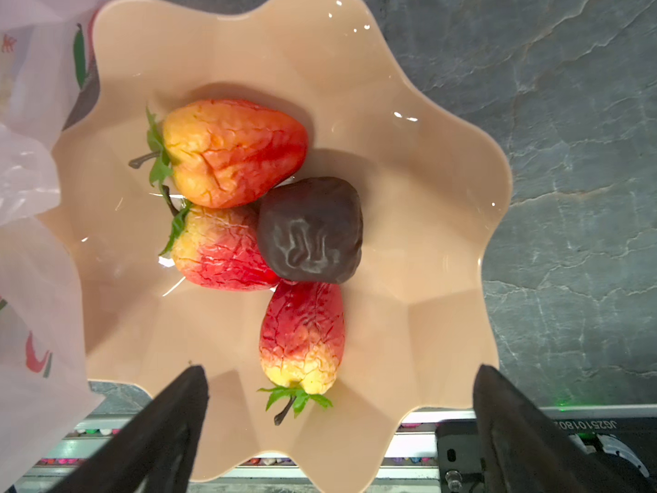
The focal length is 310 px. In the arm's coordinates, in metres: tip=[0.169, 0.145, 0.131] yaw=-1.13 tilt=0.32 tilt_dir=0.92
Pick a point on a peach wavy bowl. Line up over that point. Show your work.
Peach wavy bowl: pixel (418, 180)
Where the gripper would land: (361, 256)
Offset right in the picture ≈ 0.032 m
Offset up in the picture ≈ 0.050 m
Picture right, in the arm's axes = (cos(yaw), sin(yaw)) = (cos(-1.13), sin(-1.13)) = (0.427, -0.904)
Picture up, in the arm's axes = (-sin(yaw), cos(yaw)) = (0.904, 0.427)
Move = offset right × picture right + offset up × picture up = 0.032 × (0.427, -0.904) + 0.050 × (0.904, 0.427) = (0.059, -0.008) m
Goal = tip + move = (0.169, 0.145) + (0.059, -0.008) = (0.228, 0.137) m
Distance to move = √(0.059² + (-0.008)²) = 0.060 m
Lined up to begin with (within 0.02 m)? 0.060 ≥ 0.02, so no
